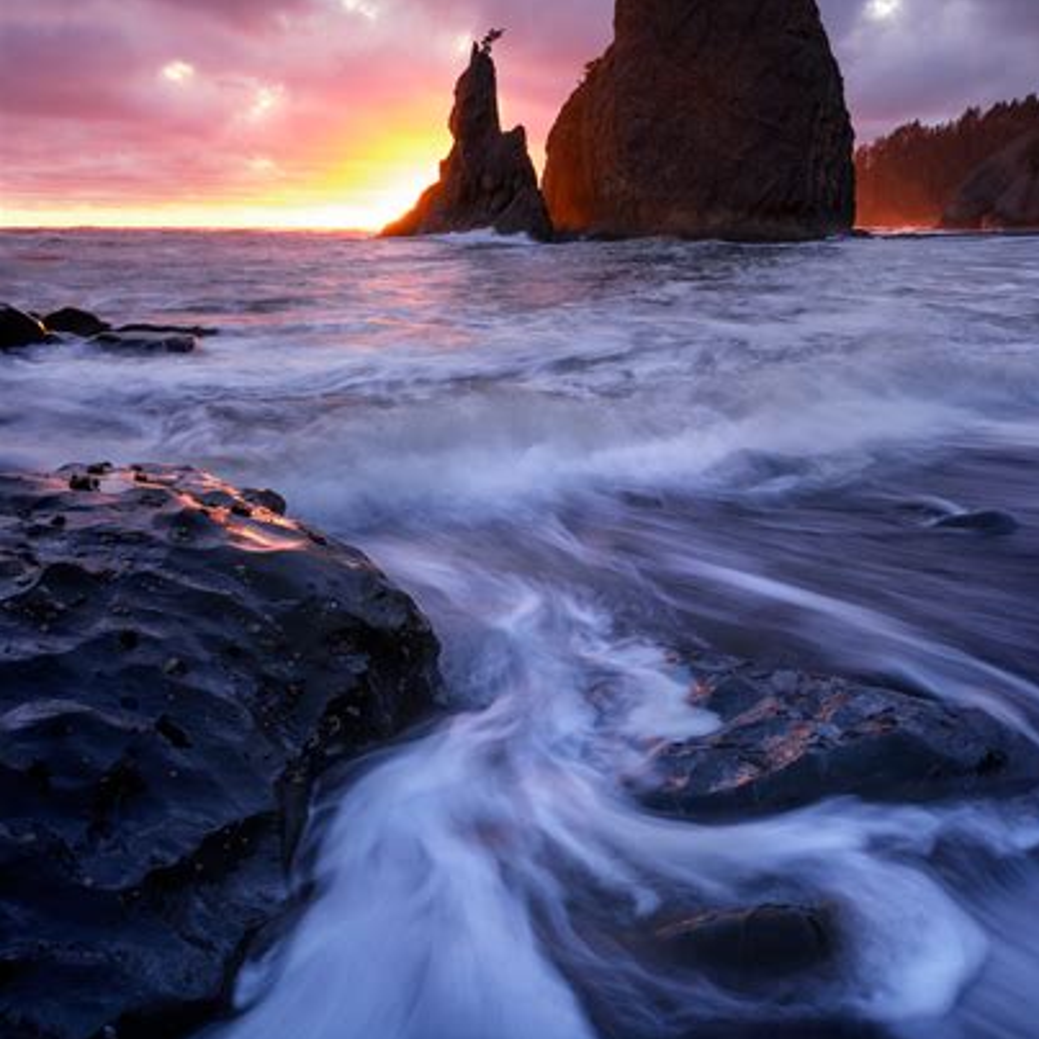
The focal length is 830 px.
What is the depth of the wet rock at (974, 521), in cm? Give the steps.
Endpoints: (931, 519), (1018, 525)
True size ~ 33.3 cm
Size in pixels = sqrt((1018 - 931)**2 + (525 - 519)**2) = 87 px
Depth = focal length * true size / size in pixels = 830 * 33.3 / 87 = 317.7 cm
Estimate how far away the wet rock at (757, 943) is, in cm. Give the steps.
Endpoints: (654, 937), (838, 937)
True size ~ 27.6 cm
Size in pixels = 838 - 654 = 184 px
Depth = focal length * true size / size in pixels = 830 * 27.6 / 184 = 124.5 cm
